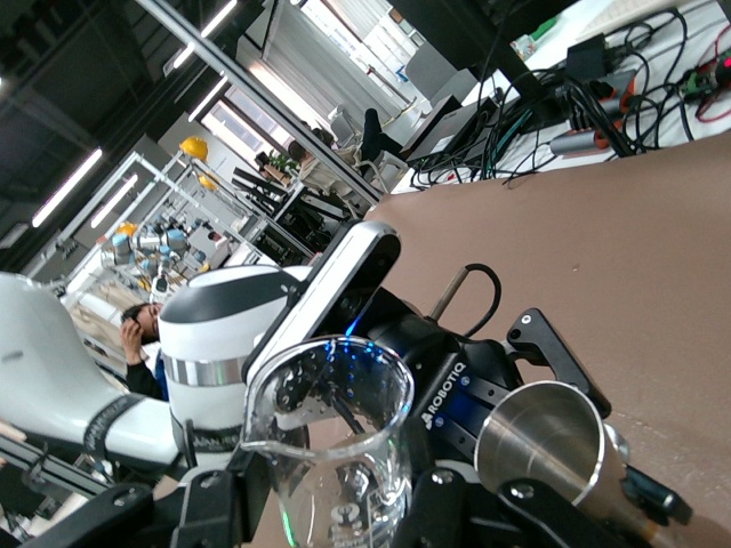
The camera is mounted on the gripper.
- How much distance separates the camera from the surface at <117, 498>, in mm?
- 105 millimeters
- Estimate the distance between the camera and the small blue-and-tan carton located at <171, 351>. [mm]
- no small blue-and-tan carton in this image
- For this image, is the camera closer to the surface at <706, 426> or not, when compared with the cup located at <332, 438>? Return a boolean.
- false
